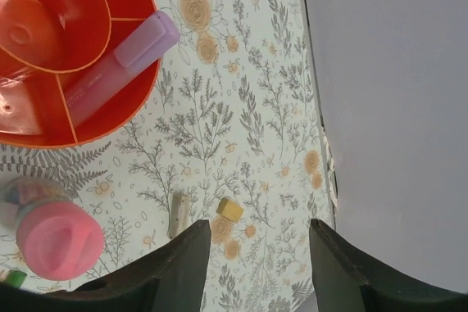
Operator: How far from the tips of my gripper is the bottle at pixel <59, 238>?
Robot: 11.7 cm
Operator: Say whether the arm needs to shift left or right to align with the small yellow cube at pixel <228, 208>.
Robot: left
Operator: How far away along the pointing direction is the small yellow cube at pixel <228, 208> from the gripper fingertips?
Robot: 16.3 cm
